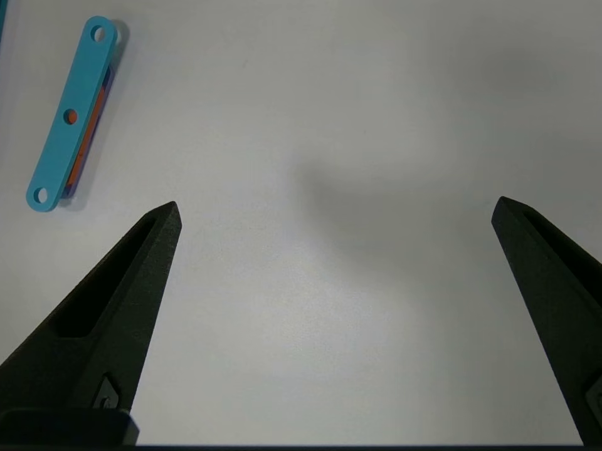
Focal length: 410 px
Q: From this vantage point, how far off is the point at (x=209, y=21)?
A: approx. 233 mm
Q: How far does the point at (x=532, y=415) sit from the point at (x=293, y=309)?
A: approx. 134 mm
Q: Under 500 mm from the camera, the point at (x=476, y=314)? Write 1 for yes and 0 for no.
A: 1
Q: Please give distance of the point at (x=209, y=21) from the point at (x=273, y=325).
A: approx. 176 mm
Q: How far does the camera sit from the point at (x=421, y=413)?
A: approx. 214 mm
Q: Tell me how far into the scene the point at (x=532, y=415) sits, measured from the camera.
A: approx. 204 mm
Q: Estimate the camera's range to the point at (x=253, y=302).
A: approx. 231 mm
Q: how far away is the point at (x=293, y=309) from the camera in this shot
A: approx. 227 mm
